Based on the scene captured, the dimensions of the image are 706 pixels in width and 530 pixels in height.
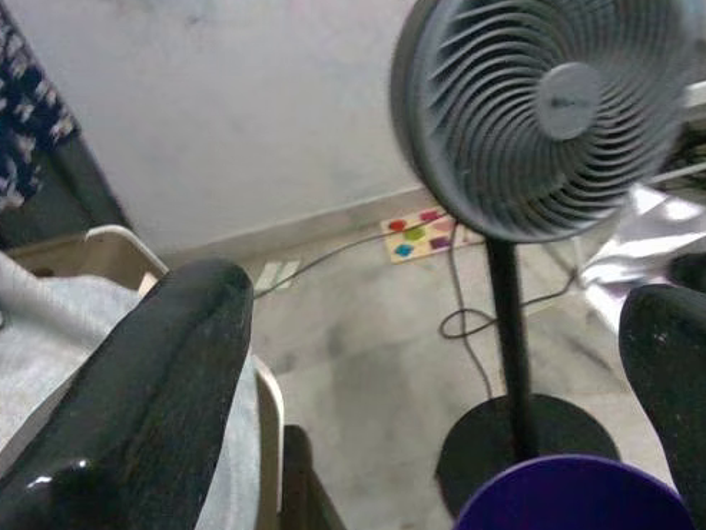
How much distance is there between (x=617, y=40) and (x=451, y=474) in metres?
0.708

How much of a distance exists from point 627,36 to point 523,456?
638 mm

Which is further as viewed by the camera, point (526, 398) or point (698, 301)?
point (526, 398)

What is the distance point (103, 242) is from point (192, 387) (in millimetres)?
344

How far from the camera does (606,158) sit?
1.660 feet

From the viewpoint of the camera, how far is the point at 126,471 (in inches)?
2.34

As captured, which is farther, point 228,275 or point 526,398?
point 526,398

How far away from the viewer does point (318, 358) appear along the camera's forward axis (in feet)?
4.030

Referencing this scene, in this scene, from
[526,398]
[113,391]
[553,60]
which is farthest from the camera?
[526,398]

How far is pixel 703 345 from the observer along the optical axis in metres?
0.075

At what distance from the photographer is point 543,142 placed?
48.0 cm

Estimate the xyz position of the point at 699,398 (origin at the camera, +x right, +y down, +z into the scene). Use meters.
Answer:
(0.047, 0.018, 0.076)

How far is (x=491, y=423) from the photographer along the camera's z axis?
99.0 cm

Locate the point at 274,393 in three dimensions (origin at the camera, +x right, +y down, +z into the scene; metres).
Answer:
(-0.061, 0.101, 0.466)

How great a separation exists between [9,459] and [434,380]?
3.607ft

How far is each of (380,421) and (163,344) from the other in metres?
1.043

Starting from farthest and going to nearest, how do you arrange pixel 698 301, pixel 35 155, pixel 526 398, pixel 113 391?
1. pixel 35 155
2. pixel 526 398
3. pixel 698 301
4. pixel 113 391

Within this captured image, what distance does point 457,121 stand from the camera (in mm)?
461

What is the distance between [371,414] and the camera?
3.573 feet

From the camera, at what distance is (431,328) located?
122.7cm

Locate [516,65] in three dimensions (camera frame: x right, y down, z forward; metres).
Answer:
(0.130, -0.158, 0.453)

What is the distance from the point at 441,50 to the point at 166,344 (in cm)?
41.1
